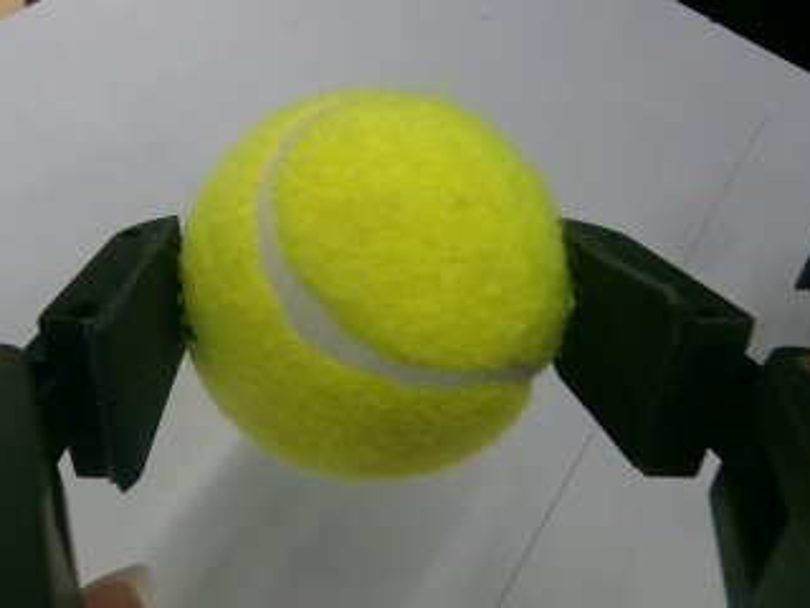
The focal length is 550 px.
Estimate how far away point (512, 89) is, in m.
0.271
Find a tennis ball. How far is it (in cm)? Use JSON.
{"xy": [375, 272], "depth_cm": 8.3}
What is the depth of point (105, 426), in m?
0.078
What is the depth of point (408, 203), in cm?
8.4
